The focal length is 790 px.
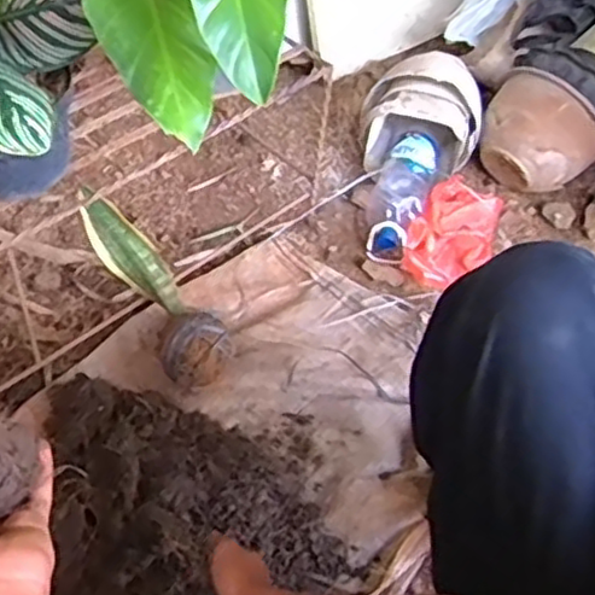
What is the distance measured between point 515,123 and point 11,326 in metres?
0.829

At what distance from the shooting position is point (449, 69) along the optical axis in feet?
4.184

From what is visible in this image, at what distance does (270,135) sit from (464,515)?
1.004m

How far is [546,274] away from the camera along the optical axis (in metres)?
0.522

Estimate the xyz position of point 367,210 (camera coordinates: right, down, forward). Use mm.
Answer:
(117, -145, 1321)

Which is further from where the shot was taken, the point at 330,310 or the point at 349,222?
the point at 349,222

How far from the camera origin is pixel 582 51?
1299 mm

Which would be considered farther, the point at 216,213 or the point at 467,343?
the point at 216,213

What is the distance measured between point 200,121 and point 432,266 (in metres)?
0.604

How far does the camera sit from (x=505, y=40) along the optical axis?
1411mm

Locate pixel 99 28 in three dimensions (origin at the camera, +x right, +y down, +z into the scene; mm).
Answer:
(-170, -231, 668)

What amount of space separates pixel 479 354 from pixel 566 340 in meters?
0.055

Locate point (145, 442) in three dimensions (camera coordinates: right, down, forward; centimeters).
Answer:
(-18.5, 17.6, 96.4)

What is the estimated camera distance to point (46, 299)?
3.790 ft

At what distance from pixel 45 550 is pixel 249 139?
1.089 metres

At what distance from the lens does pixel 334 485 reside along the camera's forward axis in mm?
958

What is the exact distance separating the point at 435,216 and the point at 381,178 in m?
0.124

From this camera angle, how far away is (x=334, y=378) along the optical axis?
1.070 metres

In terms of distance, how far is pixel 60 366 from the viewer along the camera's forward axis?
1044 millimetres

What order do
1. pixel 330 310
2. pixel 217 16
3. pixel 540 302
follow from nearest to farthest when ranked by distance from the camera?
pixel 540 302, pixel 217 16, pixel 330 310

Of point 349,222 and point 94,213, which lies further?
point 349,222

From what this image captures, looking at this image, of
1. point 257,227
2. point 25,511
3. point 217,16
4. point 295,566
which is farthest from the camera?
point 257,227

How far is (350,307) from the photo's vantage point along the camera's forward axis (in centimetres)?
115.0
